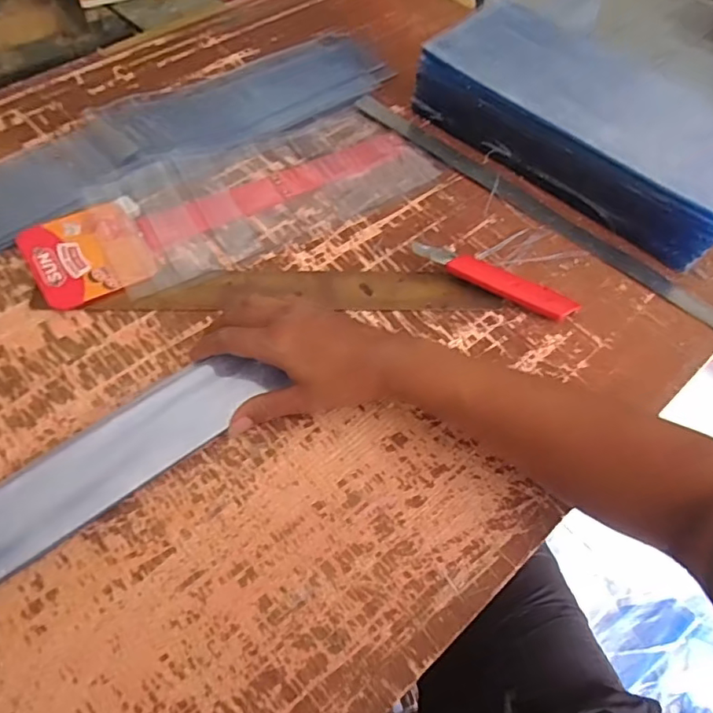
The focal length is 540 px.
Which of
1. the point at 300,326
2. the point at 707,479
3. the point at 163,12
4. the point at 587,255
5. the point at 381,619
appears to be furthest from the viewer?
the point at 163,12

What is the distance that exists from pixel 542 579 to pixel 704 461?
322mm

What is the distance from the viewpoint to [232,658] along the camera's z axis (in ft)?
1.174

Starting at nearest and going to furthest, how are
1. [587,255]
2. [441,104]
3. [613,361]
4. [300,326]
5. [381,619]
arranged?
[381,619] → [300,326] → [613,361] → [587,255] → [441,104]

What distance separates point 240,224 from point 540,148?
1.079 ft

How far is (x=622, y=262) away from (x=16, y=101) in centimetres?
71.1

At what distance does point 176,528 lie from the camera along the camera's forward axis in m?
0.406

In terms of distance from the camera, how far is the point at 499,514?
41.9 cm

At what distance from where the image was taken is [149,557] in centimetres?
39.3

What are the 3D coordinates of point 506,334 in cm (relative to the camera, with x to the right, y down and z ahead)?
(14.5, -1.9, 51.9)

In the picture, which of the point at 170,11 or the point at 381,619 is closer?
the point at 381,619

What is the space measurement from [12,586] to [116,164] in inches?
16.54

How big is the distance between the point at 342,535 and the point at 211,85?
0.577 m

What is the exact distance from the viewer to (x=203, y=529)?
0.406 metres

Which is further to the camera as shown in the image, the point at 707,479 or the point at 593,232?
the point at 593,232

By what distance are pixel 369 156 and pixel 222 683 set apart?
21.77 inches

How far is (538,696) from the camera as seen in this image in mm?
498

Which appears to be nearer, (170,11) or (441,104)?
(441,104)

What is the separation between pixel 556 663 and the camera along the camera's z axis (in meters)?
0.527

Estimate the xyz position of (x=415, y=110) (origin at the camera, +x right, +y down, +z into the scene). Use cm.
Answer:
(7.5, -29.8, 70.9)

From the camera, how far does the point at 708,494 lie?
13.04 inches

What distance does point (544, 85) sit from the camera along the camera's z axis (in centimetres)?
62.4

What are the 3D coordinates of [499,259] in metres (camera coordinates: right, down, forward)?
(0.150, -0.098, 0.573)
